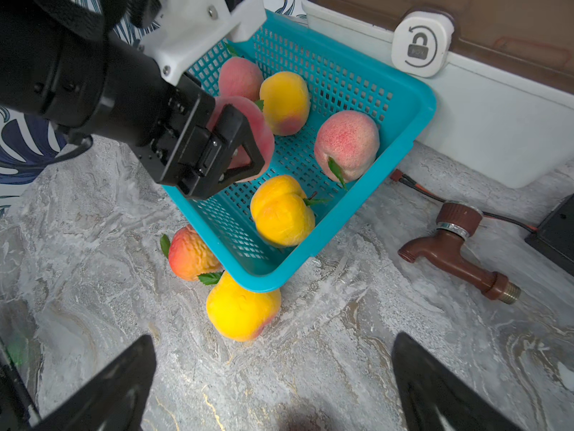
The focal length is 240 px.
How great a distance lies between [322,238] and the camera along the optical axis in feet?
0.711

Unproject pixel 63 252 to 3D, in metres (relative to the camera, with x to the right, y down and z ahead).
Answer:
(-0.380, 0.059, 0.391)

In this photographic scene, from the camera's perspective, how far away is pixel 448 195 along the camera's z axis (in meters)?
0.312

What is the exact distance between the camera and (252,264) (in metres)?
0.244

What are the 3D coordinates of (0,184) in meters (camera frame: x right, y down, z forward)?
(-0.593, -0.059, 0.468)

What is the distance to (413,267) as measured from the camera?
0.292 meters

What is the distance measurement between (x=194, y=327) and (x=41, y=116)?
267mm

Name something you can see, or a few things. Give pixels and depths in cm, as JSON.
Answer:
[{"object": "basket", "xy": [425, 103], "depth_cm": 24.3}, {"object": "pink peach", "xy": [266, 144], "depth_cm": 23.7}]

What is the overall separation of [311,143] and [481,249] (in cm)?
24.6

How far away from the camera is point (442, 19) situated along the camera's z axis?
0.666ft

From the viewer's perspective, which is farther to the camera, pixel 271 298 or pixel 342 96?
pixel 342 96

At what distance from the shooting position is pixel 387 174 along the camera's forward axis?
22.7cm

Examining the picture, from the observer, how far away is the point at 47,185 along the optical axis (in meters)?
0.454

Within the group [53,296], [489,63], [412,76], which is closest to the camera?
[489,63]

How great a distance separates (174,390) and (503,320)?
37.5 cm

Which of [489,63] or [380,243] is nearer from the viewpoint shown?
[489,63]

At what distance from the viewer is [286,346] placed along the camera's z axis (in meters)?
0.286

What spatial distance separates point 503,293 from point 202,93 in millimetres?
319
